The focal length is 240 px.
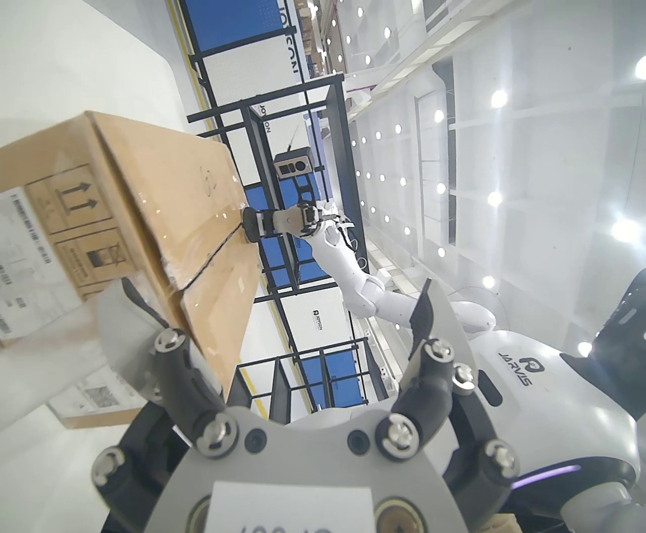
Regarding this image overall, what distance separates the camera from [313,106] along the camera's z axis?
111.7 centimetres

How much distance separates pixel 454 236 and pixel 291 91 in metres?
5.429

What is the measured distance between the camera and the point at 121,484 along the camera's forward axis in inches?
2.29

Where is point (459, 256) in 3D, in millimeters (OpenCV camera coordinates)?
(3235, -305, 5097)

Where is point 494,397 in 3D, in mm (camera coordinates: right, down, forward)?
(298, 203, 368)

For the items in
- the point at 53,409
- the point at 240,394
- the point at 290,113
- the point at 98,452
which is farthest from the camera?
the point at 240,394

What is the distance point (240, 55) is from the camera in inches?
95.97

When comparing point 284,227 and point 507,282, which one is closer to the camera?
point 284,227

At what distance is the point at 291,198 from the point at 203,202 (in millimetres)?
2891

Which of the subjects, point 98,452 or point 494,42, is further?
point 494,42

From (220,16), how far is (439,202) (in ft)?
16.028

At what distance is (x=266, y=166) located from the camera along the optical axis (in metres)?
1.012

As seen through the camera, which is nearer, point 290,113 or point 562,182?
point 290,113

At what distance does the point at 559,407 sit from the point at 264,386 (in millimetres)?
2550

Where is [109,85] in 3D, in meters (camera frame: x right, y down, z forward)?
(-0.327, -0.305, 0.365)

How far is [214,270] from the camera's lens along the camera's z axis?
24.4cm

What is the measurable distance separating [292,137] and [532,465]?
308.3 centimetres

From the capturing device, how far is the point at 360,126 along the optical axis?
5.910 meters

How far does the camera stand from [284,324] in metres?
3.643

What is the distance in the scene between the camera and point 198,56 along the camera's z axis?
244.1 cm

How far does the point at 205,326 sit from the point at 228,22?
11.300ft

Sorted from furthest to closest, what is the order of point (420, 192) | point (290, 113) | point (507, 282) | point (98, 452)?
point (420, 192), point (507, 282), point (290, 113), point (98, 452)

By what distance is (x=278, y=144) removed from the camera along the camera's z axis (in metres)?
2.792
